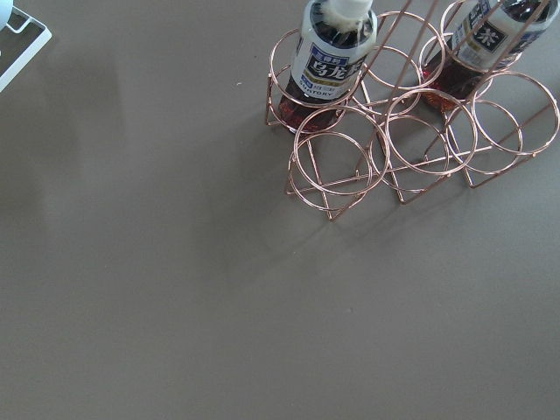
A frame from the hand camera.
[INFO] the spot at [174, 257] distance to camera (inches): 17
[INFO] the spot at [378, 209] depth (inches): 19
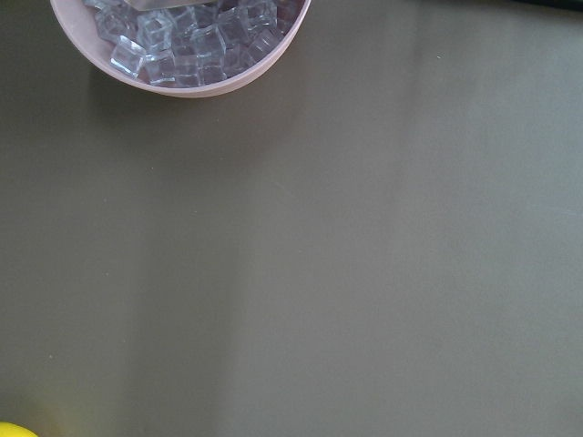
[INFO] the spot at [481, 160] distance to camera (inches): 15
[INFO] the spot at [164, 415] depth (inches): 16
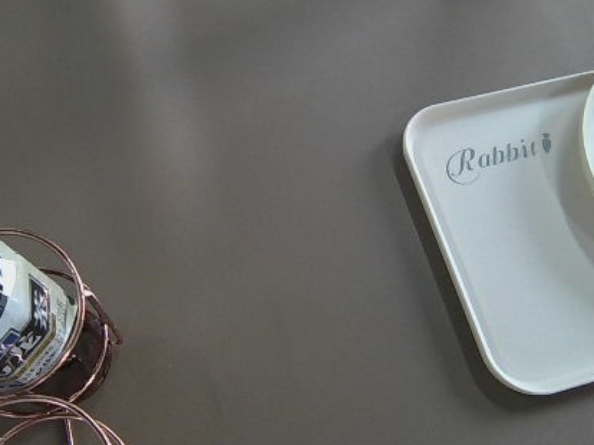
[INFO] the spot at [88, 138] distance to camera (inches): 19
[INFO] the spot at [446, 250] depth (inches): 18
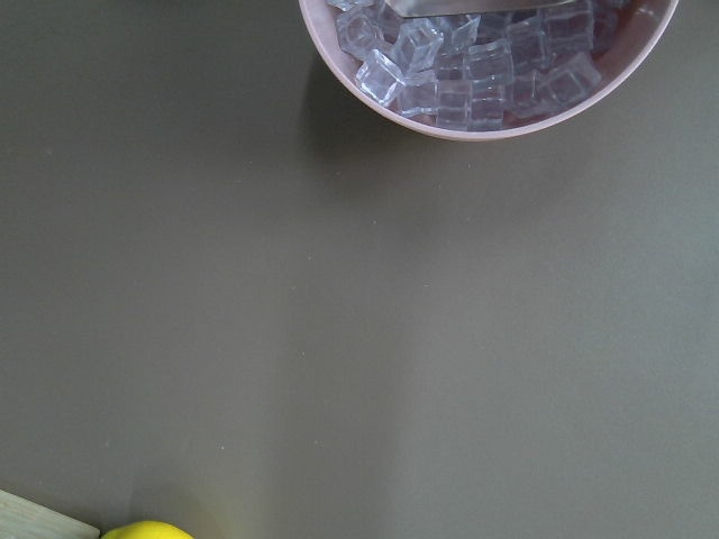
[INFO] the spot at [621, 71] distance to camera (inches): 10
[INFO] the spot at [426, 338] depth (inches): 14
